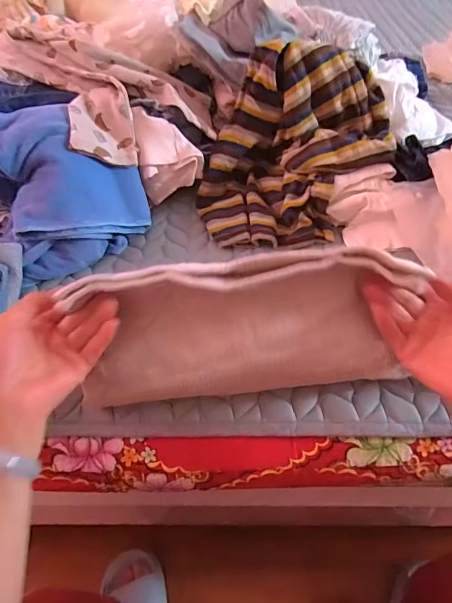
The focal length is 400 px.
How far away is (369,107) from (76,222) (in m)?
0.44

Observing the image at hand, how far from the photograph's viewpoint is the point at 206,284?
0.33 m

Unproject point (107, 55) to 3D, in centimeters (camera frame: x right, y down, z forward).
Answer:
(-16.3, -33.6, 54.9)

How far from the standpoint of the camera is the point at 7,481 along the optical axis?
28.7cm

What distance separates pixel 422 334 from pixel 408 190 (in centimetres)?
25.5

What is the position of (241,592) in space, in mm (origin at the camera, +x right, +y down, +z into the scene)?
(28, 543, 750)

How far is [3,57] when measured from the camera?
0.57 meters

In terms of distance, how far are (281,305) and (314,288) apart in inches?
1.34

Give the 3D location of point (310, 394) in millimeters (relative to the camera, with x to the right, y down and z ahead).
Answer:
(89, 97, 422)

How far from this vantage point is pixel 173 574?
2.454ft

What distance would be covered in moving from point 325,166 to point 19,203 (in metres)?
0.40

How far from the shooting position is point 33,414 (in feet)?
1.00

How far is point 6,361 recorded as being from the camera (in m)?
0.31

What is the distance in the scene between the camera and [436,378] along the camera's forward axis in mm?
347

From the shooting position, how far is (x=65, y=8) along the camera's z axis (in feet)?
2.79

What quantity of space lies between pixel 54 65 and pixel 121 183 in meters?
0.21

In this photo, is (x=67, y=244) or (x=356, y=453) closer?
(x=356, y=453)

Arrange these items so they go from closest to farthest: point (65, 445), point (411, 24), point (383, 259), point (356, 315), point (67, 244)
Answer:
point (383, 259)
point (356, 315)
point (65, 445)
point (67, 244)
point (411, 24)

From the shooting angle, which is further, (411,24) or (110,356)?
(411,24)

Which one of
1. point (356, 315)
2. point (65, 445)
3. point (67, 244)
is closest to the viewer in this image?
point (356, 315)

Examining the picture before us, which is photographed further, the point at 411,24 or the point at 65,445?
the point at 411,24

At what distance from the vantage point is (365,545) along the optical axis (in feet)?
2.52

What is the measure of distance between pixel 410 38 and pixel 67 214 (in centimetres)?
106.9
